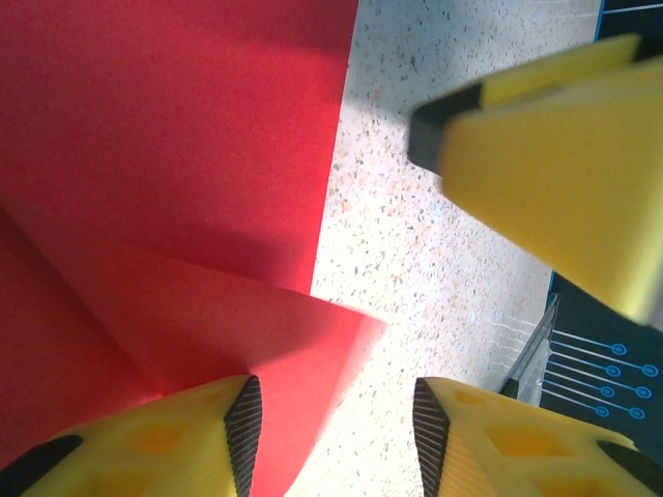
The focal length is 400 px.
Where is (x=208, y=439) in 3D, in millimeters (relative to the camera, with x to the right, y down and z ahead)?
(-20, 31, 64)

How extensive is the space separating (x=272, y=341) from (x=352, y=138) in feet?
0.232

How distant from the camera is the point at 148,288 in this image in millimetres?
85

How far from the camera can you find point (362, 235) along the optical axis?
15.2 cm

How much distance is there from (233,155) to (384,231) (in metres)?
0.081

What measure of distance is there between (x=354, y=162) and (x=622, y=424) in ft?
2.122

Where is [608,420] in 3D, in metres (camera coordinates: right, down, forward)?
(0.399, 0.249, 0.574)

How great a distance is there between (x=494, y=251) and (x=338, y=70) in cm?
21.4

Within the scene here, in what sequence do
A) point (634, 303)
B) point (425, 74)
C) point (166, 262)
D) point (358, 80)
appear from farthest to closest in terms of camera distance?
point (425, 74) → point (358, 80) → point (166, 262) → point (634, 303)

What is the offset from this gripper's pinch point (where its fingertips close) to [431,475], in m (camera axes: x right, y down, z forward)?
(0.020, 0.013, -0.009)

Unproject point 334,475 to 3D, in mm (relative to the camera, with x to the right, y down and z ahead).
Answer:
(1, 99, 173)

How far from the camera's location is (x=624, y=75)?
0.069 meters

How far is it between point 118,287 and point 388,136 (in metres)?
0.109

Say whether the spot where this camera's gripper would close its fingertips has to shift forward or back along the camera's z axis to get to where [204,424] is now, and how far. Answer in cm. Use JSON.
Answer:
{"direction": "back", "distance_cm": 2.5}

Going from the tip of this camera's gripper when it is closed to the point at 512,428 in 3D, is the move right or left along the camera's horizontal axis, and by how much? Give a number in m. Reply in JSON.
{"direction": "right", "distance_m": 0.030}

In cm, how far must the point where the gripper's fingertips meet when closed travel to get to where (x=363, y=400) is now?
9.4

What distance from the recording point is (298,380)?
0.128 meters

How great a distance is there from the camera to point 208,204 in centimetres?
9.7

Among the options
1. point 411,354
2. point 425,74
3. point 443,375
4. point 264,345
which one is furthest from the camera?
point 443,375

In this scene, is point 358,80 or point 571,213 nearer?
point 571,213

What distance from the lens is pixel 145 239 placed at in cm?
8.6

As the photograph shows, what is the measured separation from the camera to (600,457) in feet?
0.194

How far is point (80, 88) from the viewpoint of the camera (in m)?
0.071

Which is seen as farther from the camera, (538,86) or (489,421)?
(538,86)

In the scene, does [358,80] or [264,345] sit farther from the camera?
[358,80]

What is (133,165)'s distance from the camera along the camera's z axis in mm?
81

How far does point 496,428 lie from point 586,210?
0.039 metres
